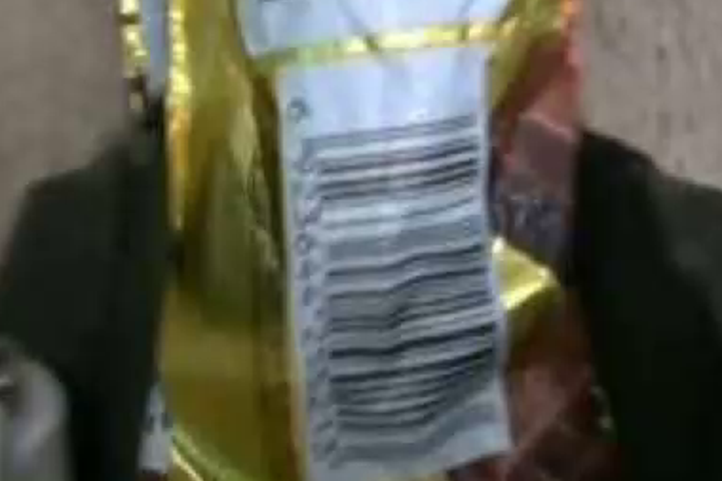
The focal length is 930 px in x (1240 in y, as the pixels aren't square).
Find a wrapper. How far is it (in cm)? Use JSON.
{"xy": [379, 447], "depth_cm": 12.2}
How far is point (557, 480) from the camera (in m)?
0.123
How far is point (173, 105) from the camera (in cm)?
12.5
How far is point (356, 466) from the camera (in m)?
0.122
